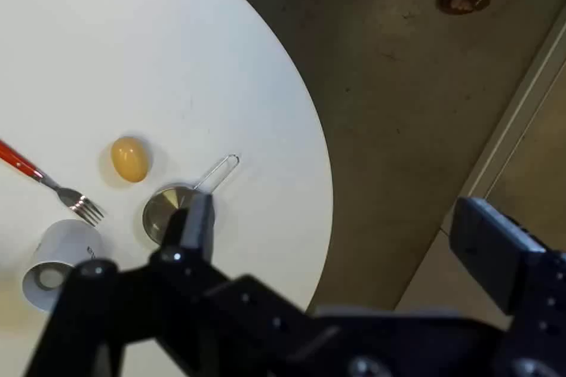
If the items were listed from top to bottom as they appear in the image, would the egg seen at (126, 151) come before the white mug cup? yes
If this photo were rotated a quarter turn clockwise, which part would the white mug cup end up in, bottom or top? top
